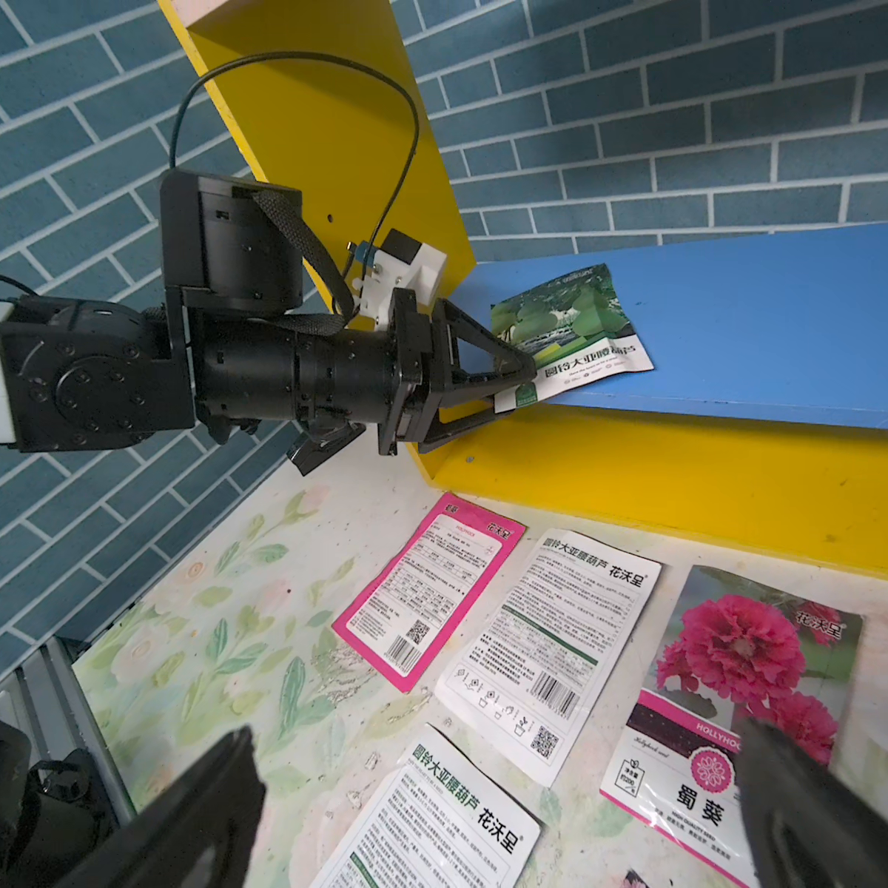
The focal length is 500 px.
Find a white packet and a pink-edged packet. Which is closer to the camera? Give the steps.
White packet: pixel (553, 638), depth ≈ 39.9 cm
Pink-edged packet: pixel (427, 593), depth ≈ 46.8 cm
Compare the depths: 39.9 < 46.8
Closer: white packet
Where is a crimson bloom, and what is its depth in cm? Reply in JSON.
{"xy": [745, 660], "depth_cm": 34.3}
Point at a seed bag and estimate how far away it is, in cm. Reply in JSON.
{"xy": [567, 323], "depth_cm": 42.5}
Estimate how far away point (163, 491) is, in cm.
67.7
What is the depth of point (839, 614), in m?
0.34
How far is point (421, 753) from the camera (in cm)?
37.2
